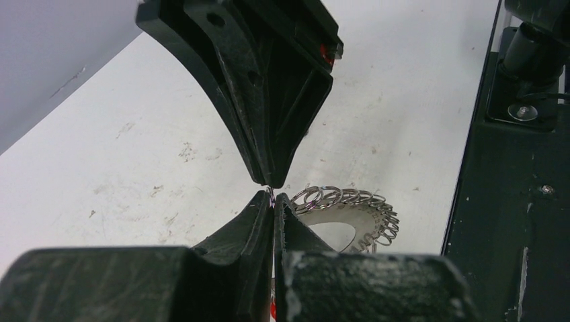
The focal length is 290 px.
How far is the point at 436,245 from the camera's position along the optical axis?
0.953 ft

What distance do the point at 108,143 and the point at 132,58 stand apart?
0.250 meters

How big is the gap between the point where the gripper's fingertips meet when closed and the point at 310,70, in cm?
7.7

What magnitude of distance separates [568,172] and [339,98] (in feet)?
0.903

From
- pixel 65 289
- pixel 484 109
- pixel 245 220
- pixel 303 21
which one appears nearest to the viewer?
pixel 65 289

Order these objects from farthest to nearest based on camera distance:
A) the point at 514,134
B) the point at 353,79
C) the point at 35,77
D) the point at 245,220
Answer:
the point at 35,77 > the point at 353,79 > the point at 514,134 > the point at 245,220

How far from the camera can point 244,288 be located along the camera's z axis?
6.3 centimetres

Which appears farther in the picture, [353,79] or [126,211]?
[353,79]

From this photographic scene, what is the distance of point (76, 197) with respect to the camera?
42.2cm

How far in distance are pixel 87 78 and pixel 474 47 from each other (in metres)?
0.735

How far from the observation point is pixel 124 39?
0.685 meters

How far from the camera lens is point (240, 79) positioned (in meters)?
0.145

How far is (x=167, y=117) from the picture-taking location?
0.485m

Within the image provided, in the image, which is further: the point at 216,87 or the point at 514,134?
the point at 514,134

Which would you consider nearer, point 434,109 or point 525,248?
point 525,248

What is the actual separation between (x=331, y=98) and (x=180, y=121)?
0.245 metres

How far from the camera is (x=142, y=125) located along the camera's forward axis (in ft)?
1.599

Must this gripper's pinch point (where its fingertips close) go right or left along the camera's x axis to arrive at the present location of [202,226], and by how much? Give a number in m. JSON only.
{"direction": "left", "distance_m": 0.094}

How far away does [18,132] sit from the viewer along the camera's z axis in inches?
21.65

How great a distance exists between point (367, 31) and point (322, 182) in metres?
0.322

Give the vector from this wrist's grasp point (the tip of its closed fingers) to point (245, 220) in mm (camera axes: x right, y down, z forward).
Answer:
(-8, 3, -48)

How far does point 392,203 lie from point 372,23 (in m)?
0.366

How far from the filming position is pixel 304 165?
37.7 cm

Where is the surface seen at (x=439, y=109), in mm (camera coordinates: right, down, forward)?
(210, -75, 387)

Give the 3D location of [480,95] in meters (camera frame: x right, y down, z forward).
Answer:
(0.264, -0.093, 0.386)

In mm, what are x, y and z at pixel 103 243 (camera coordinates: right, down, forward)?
(-229, 101, 368)

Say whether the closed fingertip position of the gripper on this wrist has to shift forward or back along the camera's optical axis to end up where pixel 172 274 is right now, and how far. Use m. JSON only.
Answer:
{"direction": "back", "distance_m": 0.116}
